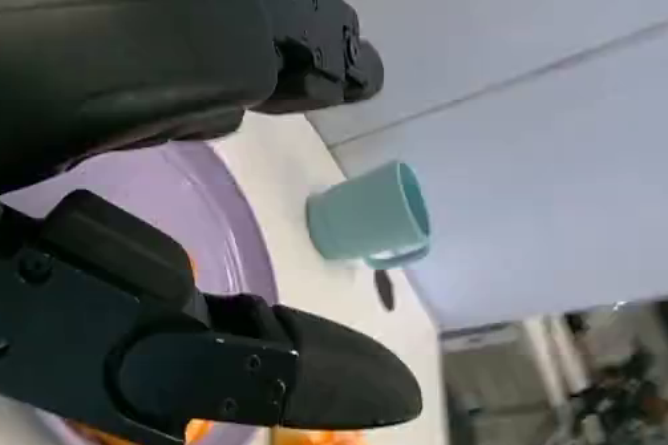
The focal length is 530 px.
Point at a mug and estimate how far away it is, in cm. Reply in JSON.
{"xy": [371, 214], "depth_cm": 44.2}
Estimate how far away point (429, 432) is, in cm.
60.3
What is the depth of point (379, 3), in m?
0.457
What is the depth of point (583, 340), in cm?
191.6
